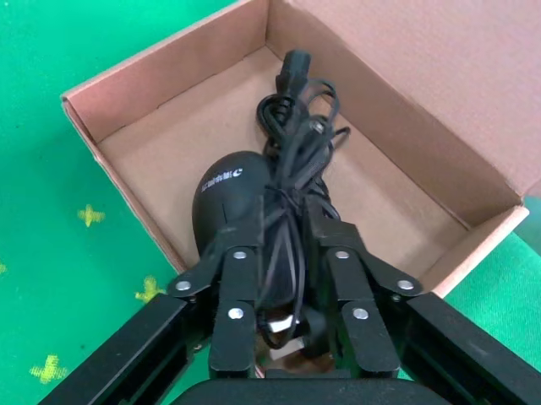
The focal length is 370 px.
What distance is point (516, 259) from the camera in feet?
0.88

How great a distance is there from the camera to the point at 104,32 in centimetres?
31.5

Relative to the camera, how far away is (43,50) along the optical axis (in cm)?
29.9

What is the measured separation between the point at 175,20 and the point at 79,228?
20.3 cm

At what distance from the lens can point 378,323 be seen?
8.3 cm

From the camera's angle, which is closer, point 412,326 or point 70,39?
point 412,326

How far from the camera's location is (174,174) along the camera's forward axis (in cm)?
25.7

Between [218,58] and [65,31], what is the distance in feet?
0.47

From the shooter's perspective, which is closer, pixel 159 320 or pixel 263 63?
pixel 159 320

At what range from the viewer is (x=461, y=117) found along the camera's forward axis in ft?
0.72

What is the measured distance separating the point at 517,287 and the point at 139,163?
0.28m

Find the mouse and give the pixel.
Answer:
[227,198]

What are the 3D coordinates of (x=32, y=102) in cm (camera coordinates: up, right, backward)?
(7.6, -18.2, -27.6)

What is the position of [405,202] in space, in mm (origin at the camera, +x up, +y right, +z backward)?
(0, 96, -264)

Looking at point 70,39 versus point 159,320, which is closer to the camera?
point 159,320

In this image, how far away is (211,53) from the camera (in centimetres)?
27.3

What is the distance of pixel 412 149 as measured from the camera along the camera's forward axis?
25.5cm

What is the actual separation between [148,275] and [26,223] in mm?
88
